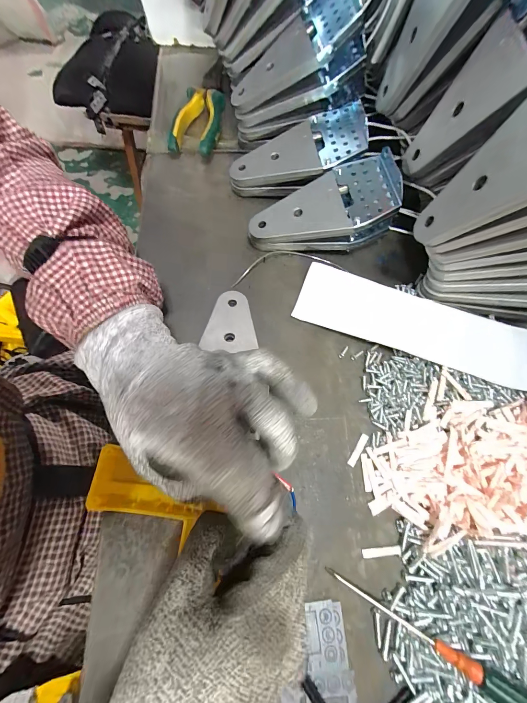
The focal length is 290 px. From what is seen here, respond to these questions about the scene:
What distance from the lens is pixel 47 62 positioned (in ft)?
5.113

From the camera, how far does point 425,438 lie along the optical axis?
9.24 inches

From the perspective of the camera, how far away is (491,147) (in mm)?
177

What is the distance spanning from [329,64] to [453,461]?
1.208 feet

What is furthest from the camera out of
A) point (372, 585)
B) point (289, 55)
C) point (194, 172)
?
point (194, 172)

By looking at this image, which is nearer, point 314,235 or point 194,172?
point 314,235

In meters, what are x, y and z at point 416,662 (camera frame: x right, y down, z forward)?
(0.105, 0.212, 0.197)

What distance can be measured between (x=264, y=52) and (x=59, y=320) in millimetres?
341

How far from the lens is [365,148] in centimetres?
27.1

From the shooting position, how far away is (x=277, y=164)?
293 millimetres

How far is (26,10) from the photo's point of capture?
152.8 centimetres

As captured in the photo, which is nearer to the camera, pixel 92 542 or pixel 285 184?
pixel 285 184

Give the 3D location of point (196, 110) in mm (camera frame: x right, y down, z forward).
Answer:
(-83, -298, 349)

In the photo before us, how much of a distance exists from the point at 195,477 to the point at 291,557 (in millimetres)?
69

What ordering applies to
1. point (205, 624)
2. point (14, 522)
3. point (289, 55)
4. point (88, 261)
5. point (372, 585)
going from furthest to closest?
point (289, 55), point (14, 522), point (372, 585), point (88, 261), point (205, 624)

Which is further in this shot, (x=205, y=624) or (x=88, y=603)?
(x=88, y=603)

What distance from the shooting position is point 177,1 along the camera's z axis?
347 mm

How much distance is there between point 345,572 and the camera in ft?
0.717

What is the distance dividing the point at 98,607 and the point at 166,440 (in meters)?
0.174

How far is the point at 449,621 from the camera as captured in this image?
196 mm

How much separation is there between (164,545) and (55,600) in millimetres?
208

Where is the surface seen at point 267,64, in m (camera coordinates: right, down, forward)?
(0.005, -0.296, 0.289)

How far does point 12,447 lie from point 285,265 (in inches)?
11.77
